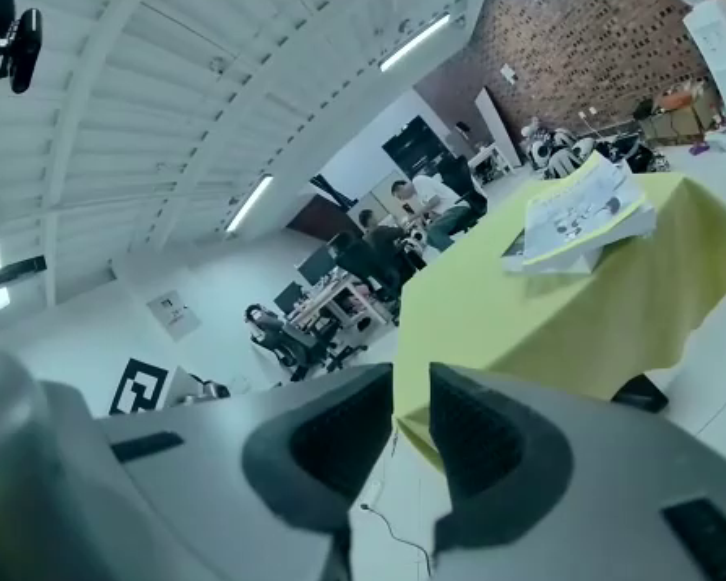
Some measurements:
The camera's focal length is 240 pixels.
From where the picture was taken, the spot at pixel (185,265) is about 3.53 m away.
From the lens, the spot at pixel (319,301) is about 3.36 m away.
The spot at pixel (504,99) and the spot at pixel (185,265) are 6.16 m apart.
Looking through the camera, the spot at pixel (384,348) is about 2.70 m away.
The range from the camera to the spot at pixel (504,99) is 3.18 m.
